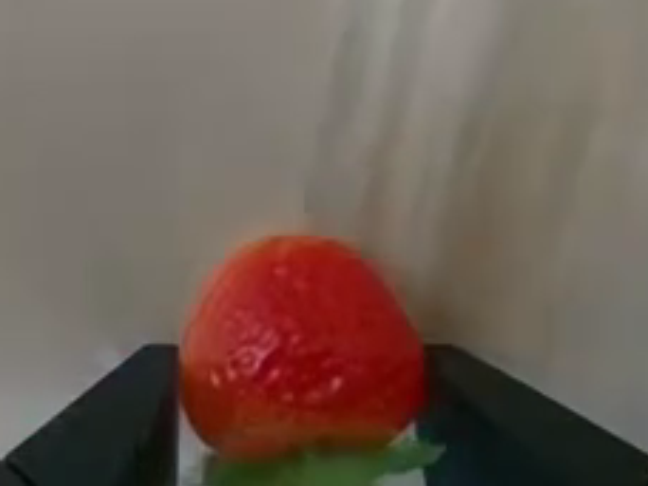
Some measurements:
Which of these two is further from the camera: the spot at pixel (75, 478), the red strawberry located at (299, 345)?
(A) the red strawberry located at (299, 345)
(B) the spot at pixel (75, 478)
(A)
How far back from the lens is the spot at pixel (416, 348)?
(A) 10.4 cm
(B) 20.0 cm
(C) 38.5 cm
(A)
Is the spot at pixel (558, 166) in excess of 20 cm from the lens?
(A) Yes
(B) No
(B)
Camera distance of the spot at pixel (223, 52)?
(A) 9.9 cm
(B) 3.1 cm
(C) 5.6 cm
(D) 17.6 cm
(A)
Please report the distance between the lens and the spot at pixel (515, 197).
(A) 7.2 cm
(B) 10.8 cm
(B)
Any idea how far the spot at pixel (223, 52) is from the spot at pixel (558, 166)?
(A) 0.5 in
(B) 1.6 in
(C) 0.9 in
(B)
